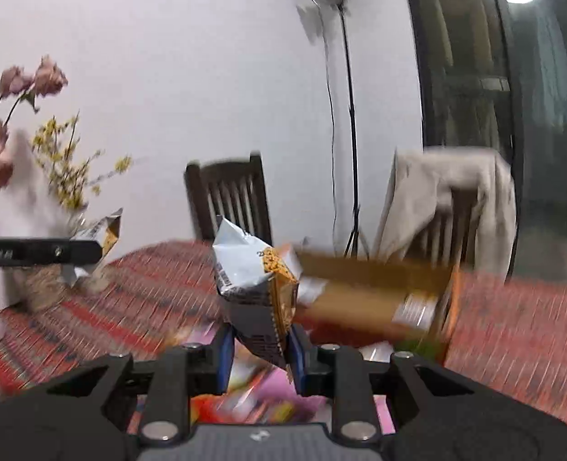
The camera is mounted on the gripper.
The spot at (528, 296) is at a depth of 52.6 centimetres.
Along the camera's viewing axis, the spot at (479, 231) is 114.1 centimetres out.
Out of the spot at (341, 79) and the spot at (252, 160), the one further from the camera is the spot at (341, 79).
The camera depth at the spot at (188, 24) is 100.5 centimetres.
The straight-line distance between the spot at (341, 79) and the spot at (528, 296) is 158.6 centimetres.
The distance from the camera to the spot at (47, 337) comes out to 47.0 centimetres.
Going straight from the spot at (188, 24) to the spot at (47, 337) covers 106.9 centimetres.
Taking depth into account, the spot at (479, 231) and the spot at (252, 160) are 93.8 centimetres apart.
